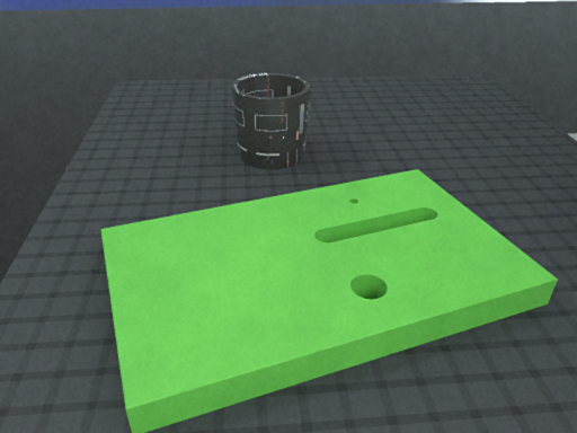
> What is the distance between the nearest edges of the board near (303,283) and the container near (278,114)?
6.0 cm
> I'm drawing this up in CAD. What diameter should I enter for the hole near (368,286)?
1.8 cm
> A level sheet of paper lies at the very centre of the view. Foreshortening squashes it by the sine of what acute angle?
33 deg
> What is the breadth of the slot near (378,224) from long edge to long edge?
1.4 cm
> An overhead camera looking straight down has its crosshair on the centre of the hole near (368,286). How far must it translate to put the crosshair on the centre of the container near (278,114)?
18.6 cm
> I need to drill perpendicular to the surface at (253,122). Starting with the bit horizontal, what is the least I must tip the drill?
2 deg
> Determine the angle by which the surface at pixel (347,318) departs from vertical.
90 deg
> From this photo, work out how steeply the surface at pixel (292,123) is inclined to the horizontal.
88 deg
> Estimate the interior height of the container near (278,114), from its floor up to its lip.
5.1 cm
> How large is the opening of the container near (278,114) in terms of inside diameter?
5.1 cm
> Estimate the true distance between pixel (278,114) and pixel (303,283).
15.1 cm
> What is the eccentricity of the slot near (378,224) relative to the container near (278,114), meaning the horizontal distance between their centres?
14.0 cm
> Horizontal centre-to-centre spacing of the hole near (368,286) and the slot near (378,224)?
5.6 cm
